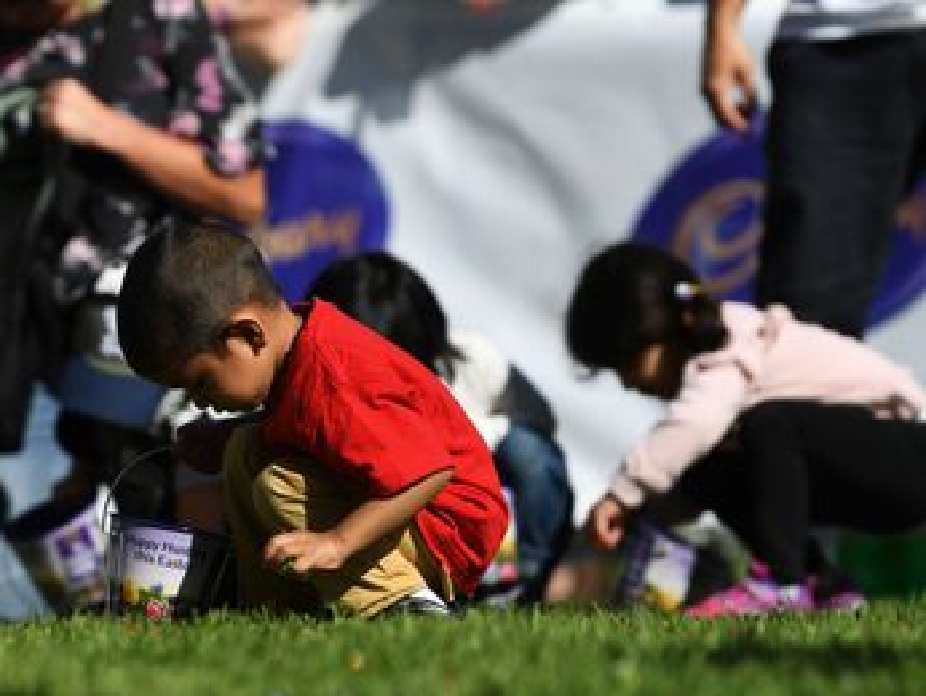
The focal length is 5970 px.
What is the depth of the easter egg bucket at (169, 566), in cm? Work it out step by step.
Opposite edges: (108, 563), (229, 563)
Physical size ≈ 22.2 cm
Size in the image = 229 − 108 = 121 px
Depth = focal length × physical size ÷ size in the image = 5970 × 22.2 ÷ 121 = 1095.3 cm
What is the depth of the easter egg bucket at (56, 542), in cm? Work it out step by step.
Opposite edges: (60, 500), (60, 613)
Physical size ≈ 28.0 cm
Size in the image = 613 − 500 = 113 px
Depth = focal length × physical size ÷ size in the image = 5970 × 28.0 ÷ 113 = 1479.3 cm
